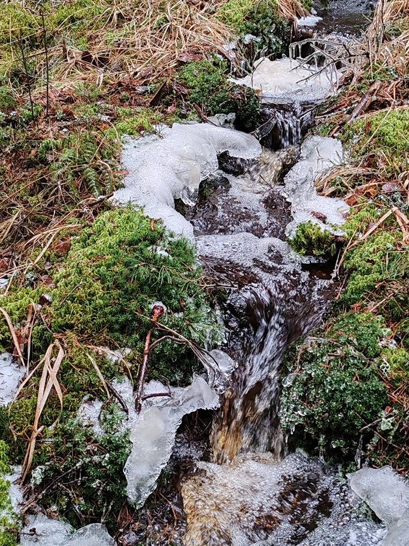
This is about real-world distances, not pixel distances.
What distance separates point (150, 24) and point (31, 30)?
976 mm

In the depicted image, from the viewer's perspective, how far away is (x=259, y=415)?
10.9 ft

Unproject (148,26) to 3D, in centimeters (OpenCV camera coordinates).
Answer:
(-46, -210, 578)

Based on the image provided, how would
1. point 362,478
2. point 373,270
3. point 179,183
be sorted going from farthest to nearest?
point 179,183, point 373,270, point 362,478

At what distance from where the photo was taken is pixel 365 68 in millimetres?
5141

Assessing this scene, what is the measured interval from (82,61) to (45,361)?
3208mm

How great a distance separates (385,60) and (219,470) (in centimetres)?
346

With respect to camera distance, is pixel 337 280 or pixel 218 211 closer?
pixel 337 280

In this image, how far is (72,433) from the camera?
2777 mm

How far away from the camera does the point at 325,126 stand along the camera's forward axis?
4800 mm

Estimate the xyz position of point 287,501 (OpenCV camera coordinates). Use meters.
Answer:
(0.38, 1.05, 2.97)

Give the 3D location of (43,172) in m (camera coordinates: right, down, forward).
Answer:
(-0.95, -0.60, 4.11)

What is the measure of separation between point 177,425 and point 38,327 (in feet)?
2.56

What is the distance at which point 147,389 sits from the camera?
3032 mm

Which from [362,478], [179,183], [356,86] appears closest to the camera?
[362,478]

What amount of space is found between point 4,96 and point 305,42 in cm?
271

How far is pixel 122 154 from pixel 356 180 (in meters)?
1.48

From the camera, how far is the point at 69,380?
2946 mm

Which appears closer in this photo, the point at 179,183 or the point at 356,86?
the point at 179,183

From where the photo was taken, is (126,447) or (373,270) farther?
(373,270)

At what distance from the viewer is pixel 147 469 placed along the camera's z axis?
2.79m

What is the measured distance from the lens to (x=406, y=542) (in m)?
2.30

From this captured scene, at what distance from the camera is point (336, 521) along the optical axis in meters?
2.80
